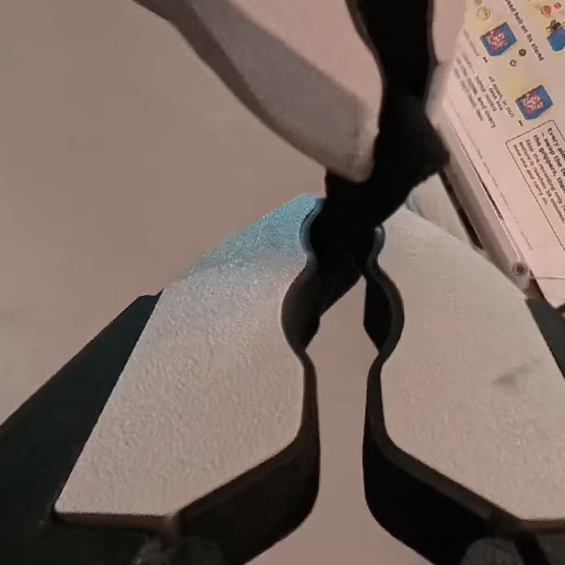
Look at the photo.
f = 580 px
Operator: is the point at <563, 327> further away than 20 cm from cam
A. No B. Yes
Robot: A.
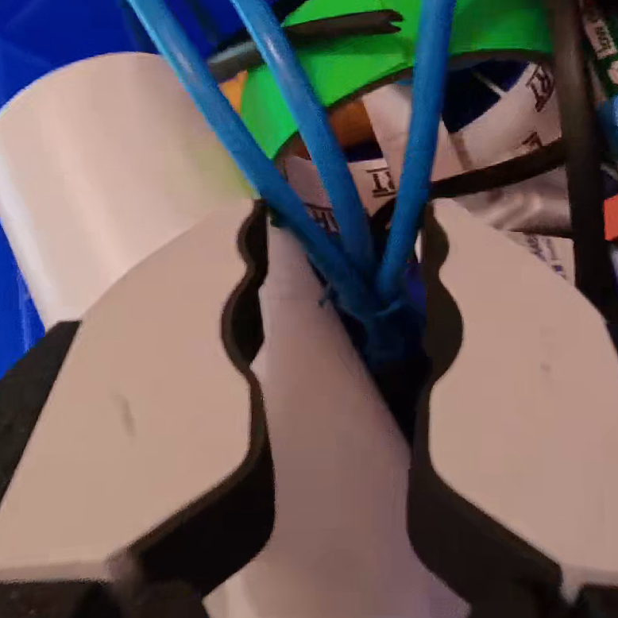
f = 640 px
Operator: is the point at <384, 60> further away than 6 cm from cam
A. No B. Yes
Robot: B.
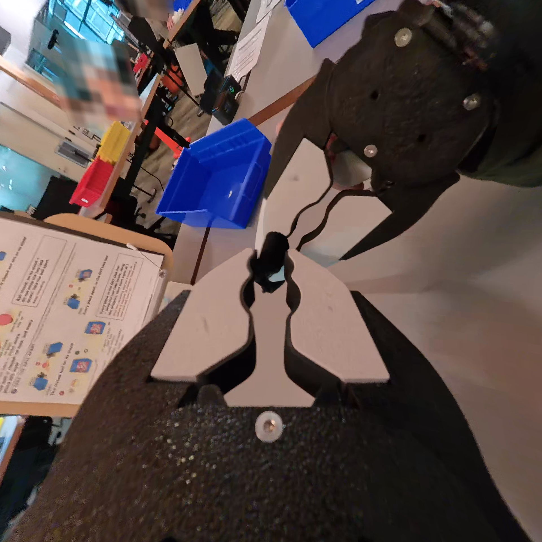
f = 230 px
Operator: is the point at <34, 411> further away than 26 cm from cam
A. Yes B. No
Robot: A.
